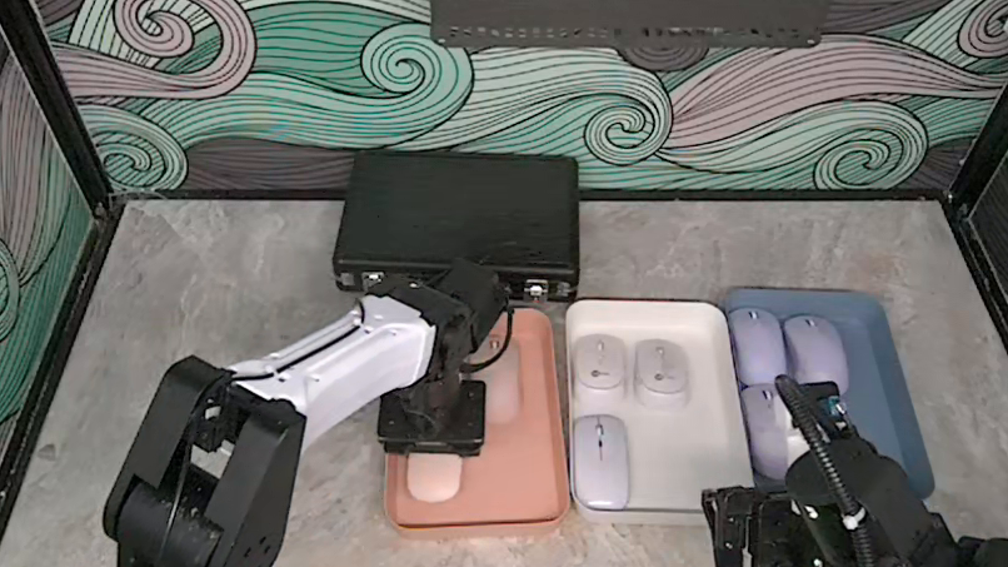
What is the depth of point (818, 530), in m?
0.56
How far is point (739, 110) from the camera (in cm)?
118.9
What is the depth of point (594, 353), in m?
1.04
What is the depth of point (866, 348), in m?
1.08
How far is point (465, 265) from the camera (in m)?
0.82
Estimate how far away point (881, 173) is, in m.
1.26
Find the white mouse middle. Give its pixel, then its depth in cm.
(600, 359), 103.7 cm
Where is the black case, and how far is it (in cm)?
(529, 210), 113.0 cm
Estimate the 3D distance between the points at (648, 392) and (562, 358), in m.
0.10
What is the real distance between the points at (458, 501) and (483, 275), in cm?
25.4
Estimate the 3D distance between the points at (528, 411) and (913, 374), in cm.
45.0
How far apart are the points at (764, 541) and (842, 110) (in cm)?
71.2
